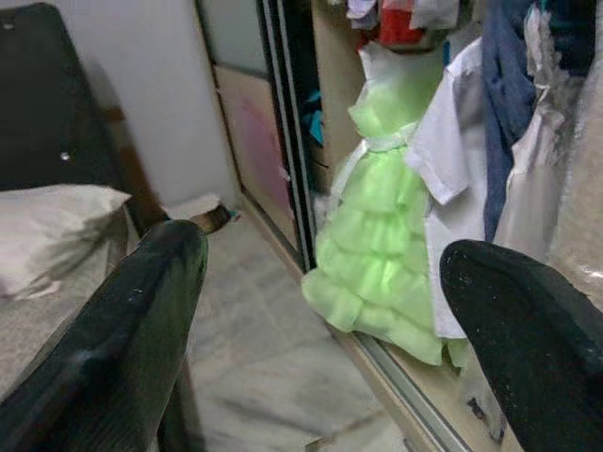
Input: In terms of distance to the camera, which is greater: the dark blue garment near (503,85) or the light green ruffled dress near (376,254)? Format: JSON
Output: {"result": "light green ruffled dress"}
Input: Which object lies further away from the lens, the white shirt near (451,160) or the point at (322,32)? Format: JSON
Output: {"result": "point at (322,32)"}
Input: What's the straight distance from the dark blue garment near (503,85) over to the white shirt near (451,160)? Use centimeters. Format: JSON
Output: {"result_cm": 11.8}
